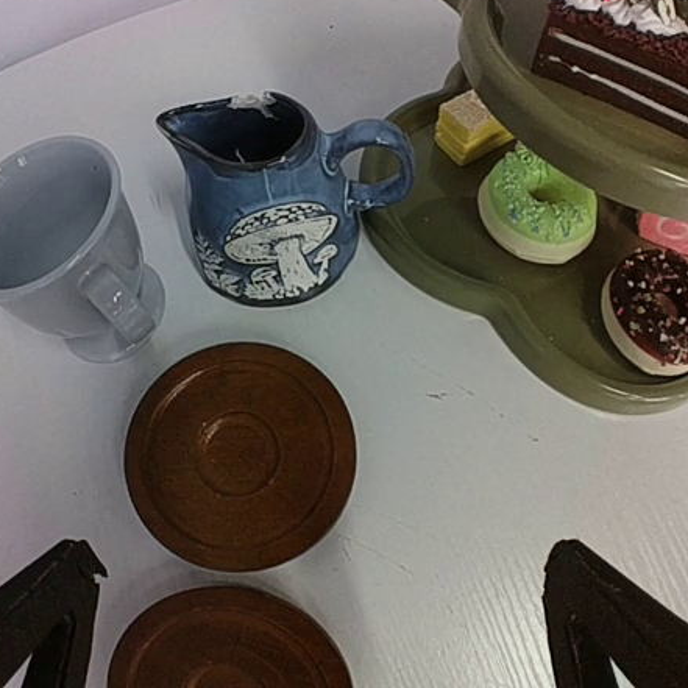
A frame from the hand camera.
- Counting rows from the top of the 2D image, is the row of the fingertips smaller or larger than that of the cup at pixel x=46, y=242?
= larger
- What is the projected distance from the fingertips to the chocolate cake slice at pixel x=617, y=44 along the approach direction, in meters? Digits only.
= 0.101
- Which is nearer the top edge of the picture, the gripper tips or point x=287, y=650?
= the gripper tips
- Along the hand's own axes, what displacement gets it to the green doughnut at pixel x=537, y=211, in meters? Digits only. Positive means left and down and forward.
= [-0.110, -0.022, 0.192]
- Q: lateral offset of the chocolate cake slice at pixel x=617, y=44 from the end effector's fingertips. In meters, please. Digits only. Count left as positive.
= -0.094
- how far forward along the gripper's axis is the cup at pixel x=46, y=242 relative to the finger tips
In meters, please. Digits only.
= 0.167
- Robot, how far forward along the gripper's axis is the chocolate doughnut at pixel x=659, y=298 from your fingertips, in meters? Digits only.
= 0.149
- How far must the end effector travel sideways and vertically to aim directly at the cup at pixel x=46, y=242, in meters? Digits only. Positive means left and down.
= [0.139, -0.014]
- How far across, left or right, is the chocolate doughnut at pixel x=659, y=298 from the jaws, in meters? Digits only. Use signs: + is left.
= -0.168
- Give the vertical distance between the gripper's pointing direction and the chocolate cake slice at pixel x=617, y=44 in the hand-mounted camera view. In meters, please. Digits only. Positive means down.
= -0.104
